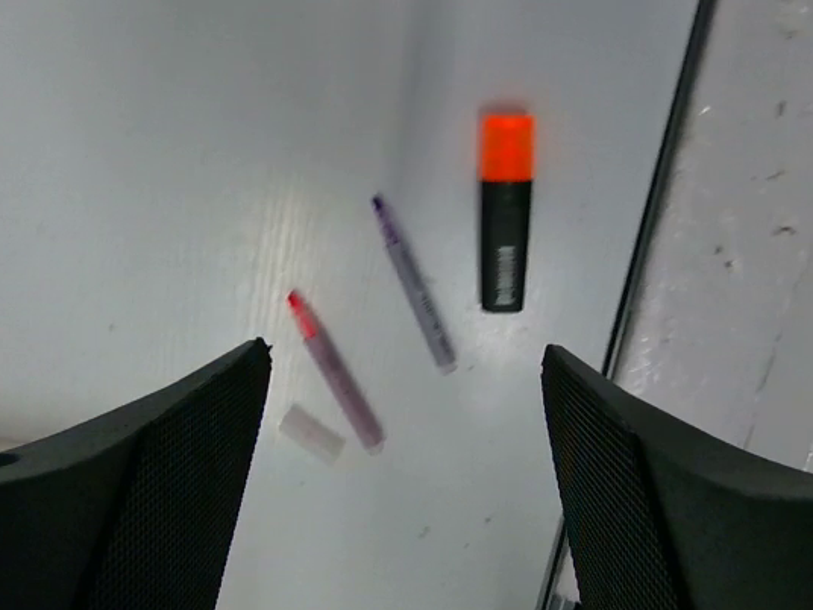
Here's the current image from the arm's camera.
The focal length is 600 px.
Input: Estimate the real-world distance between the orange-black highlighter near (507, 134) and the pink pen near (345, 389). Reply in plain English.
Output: It comes to 6.7 in.
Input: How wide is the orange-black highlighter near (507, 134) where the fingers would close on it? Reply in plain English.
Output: Around 1.0 in, I'd say.
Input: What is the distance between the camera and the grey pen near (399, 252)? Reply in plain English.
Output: Depth: 12.8 in.
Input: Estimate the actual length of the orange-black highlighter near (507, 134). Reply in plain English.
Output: It's about 4.2 in long.
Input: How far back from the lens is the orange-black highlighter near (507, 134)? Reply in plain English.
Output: Estimated at 11.9 in.
